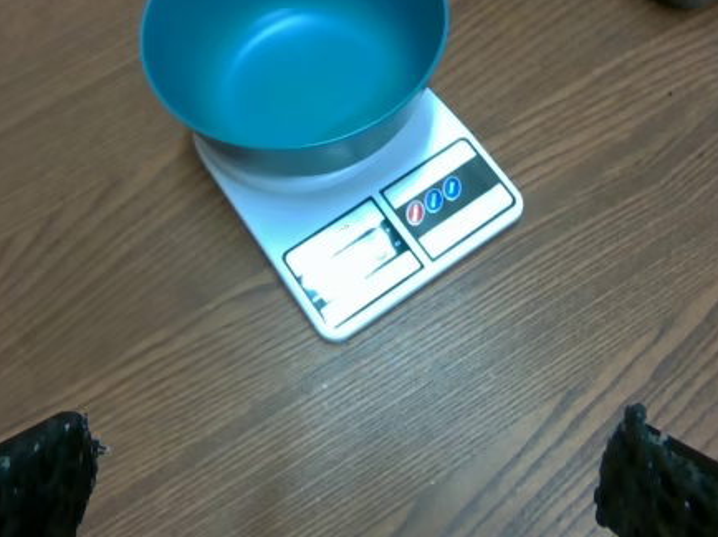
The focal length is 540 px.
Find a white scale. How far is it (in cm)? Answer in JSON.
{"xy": [363, 228], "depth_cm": 32.9}
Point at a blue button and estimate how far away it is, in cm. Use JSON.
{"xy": [450, 187], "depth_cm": 33.7}
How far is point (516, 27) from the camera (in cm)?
40.4
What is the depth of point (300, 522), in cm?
29.1
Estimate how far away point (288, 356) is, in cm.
32.4
